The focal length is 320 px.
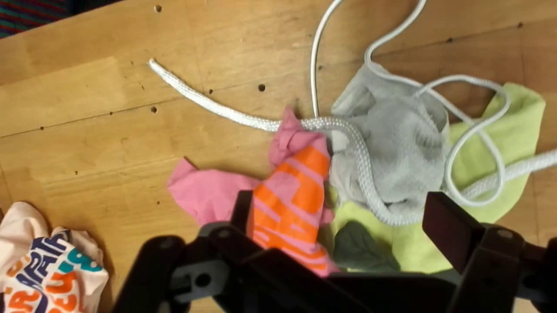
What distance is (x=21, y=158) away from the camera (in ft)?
1.67

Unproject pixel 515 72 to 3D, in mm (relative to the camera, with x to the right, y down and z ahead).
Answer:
(254, -93, 344)

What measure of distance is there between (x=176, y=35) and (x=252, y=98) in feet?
0.44

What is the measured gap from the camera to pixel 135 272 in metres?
0.09

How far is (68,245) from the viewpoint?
1.462ft

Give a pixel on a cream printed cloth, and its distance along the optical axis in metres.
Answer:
(48, 269), 0.437 metres

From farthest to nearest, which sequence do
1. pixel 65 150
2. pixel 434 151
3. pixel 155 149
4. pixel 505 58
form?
pixel 65 150
pixel 155 149
pixel 505 58
pixel 434 151

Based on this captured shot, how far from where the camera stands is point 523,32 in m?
0.34

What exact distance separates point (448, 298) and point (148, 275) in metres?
0.08

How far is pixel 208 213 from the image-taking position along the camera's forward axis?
427 mm

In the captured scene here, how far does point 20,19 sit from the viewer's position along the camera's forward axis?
1.05 m

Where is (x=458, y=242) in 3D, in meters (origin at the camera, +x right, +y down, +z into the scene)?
(0.073, 0.034, 0.130)

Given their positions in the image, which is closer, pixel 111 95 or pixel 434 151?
pixel 434 151

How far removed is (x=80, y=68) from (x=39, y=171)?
7.13 inches

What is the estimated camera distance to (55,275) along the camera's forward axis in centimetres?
43.7

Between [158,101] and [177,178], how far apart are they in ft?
0.36

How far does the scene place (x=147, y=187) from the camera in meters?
0.47

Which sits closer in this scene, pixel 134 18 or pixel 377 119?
pixel 377 119

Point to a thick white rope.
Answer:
(218, 108)
